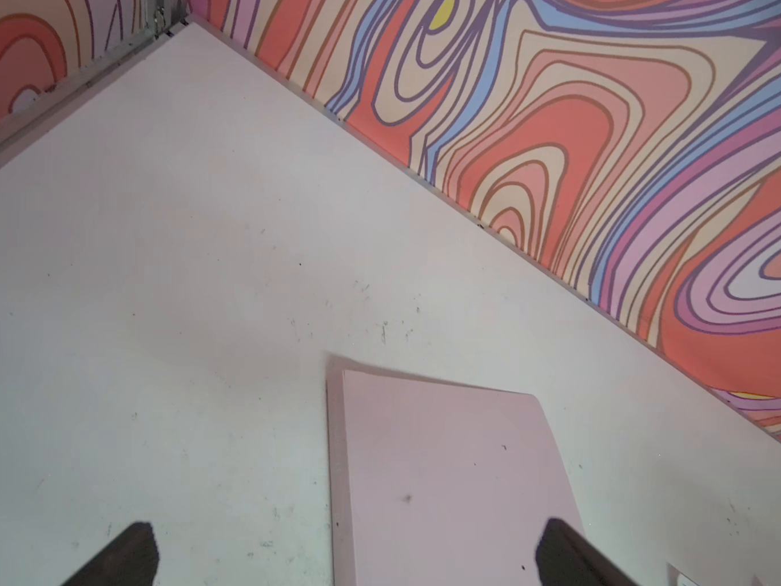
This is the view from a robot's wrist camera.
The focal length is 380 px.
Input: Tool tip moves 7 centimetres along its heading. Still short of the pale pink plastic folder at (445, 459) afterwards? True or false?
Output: true
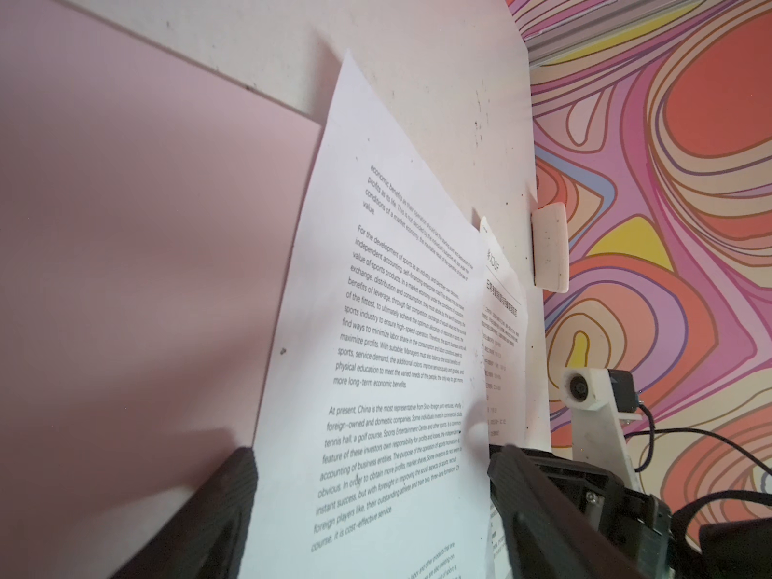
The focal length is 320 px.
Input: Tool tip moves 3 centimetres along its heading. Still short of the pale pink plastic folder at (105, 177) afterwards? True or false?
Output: false
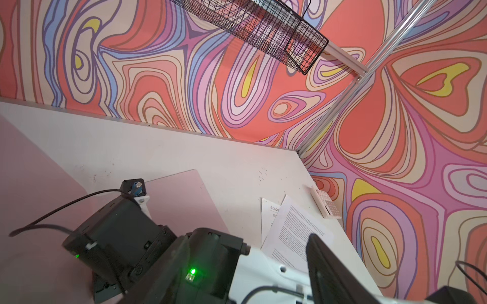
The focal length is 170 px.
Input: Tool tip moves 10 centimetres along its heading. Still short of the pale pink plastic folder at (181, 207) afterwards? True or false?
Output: true
